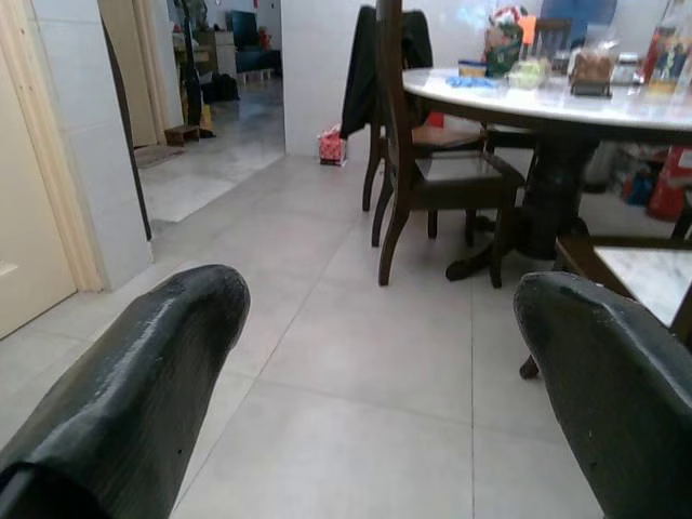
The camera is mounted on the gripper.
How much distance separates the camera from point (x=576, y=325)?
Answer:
0.080 m
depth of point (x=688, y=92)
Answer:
1.196 m
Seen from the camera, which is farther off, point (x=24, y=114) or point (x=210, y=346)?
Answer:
point (x=24, y=114)
